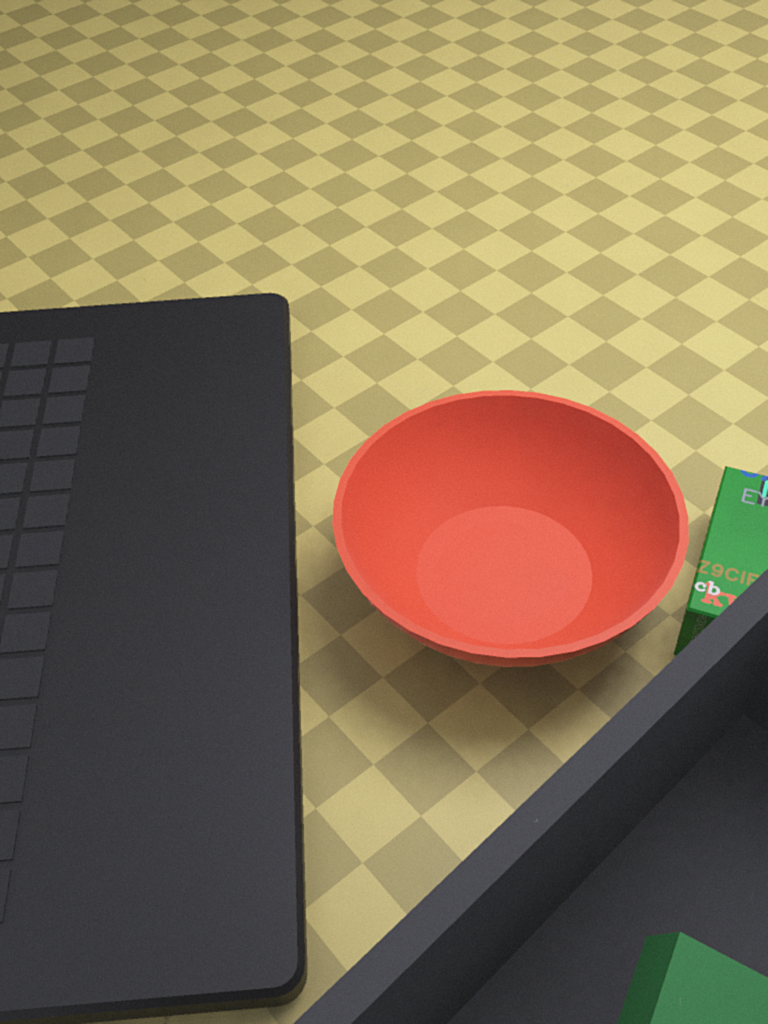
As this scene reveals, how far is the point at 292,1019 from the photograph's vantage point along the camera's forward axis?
0.309 m

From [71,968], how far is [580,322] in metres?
0.343

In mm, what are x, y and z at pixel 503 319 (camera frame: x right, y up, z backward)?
(56, 89, -510)

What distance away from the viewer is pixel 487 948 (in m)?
0.289

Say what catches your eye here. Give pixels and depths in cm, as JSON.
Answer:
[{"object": "bowl", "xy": [510, 526], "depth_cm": 42.1}]

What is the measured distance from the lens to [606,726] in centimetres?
28.3

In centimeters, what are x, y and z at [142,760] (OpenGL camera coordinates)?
(-7.7, -8.0, -35.1)

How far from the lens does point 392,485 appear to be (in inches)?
16.30

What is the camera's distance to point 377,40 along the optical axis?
697 millimetres

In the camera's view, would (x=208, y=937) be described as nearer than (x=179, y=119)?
Yes

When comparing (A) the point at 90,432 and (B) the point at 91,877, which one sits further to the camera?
(A) the point at 90,432

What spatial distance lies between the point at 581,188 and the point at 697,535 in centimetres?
24.0

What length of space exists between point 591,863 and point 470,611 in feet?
0.339

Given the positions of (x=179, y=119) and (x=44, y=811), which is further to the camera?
(x=179, y=119)

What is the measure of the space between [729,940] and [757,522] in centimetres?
14.3

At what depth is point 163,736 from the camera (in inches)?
14.05

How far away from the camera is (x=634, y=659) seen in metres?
0.385

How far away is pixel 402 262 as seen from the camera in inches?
21.33
